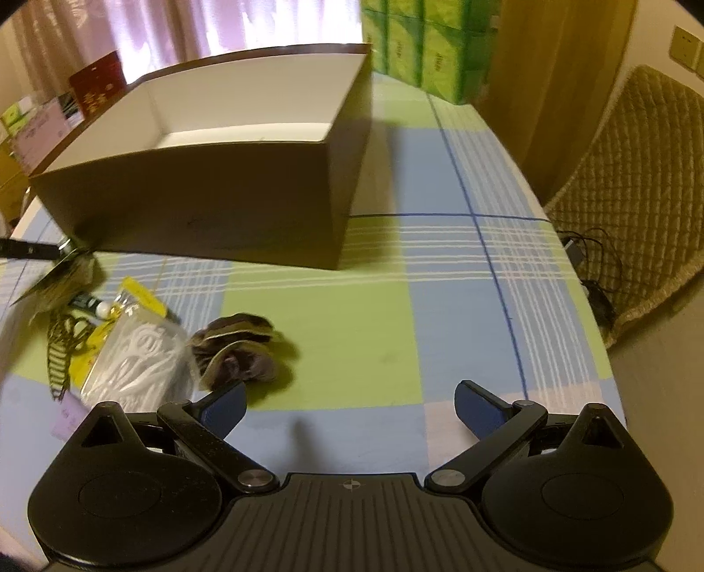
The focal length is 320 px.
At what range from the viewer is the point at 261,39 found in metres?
1.045

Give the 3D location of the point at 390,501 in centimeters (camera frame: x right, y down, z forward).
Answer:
(0.7, 3.5, 5.1)

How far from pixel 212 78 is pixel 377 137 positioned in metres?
0.241

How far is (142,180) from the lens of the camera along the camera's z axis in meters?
0.198

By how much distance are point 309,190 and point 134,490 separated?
18.5 cm

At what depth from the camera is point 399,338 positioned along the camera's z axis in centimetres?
23.0

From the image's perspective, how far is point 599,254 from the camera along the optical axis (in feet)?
1.959

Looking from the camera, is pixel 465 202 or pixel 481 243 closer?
pixel 481 243

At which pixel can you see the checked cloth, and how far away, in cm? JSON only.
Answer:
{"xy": [440, 308], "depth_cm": 24.2}

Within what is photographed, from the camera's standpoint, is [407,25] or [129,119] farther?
[407,25]

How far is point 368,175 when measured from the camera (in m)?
0.328

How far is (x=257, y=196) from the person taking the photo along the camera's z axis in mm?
205

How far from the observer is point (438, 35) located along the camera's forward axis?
1.162 feet

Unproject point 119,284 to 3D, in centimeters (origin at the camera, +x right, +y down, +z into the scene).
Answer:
(-22.9, -1.9, 26.6)

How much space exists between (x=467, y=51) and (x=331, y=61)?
209mm

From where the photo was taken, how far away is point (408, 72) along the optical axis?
45.6 centimetres

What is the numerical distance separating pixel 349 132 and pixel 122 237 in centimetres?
23.9

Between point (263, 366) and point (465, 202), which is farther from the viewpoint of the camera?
point (465, 202)
